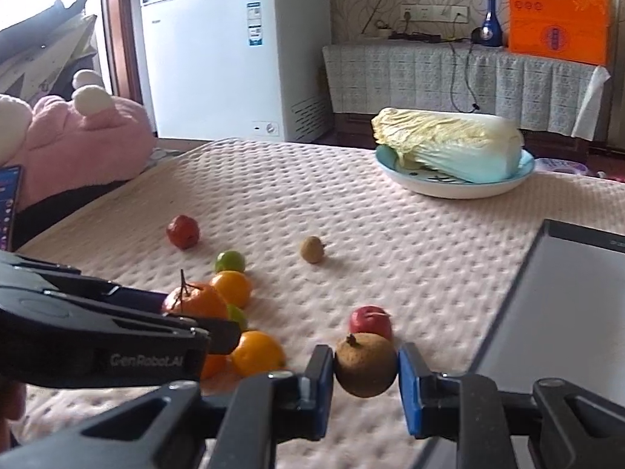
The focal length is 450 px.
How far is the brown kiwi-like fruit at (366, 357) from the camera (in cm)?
13.8
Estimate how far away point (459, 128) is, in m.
0.505
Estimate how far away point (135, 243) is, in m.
0.434
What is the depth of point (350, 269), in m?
0.389
